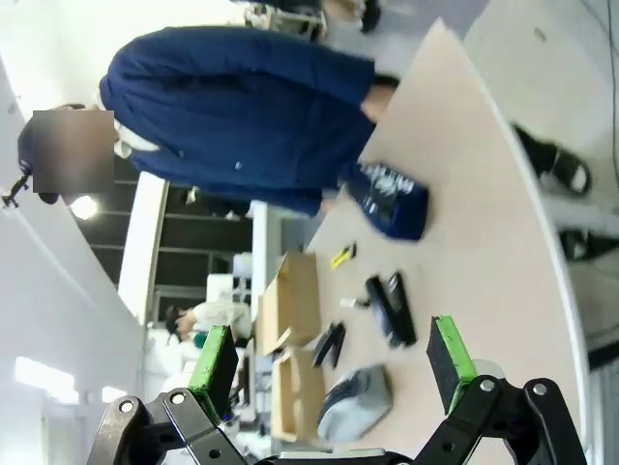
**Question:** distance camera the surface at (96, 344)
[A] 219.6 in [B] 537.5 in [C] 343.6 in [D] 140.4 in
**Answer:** D

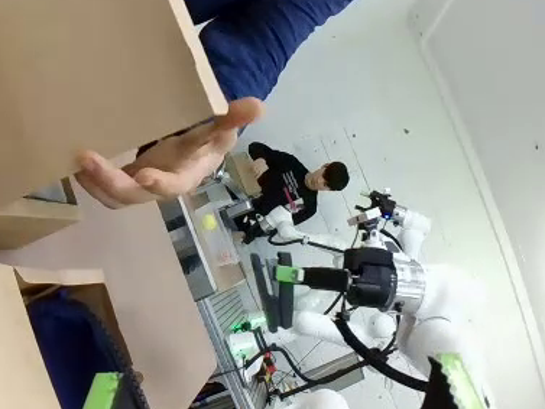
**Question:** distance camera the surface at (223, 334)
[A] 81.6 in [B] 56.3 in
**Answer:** A

